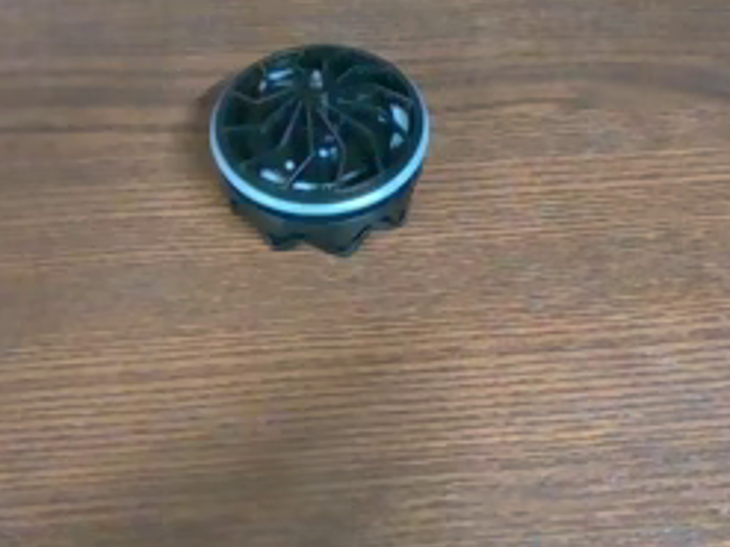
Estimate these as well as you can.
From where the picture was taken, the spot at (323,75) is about 24 centimeters away.
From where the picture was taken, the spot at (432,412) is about 22 centimeters away.
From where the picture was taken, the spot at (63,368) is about 23 centimeters away.
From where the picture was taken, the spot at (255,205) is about 23 centimeters away.
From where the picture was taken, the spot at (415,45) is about 28 centimeters away.
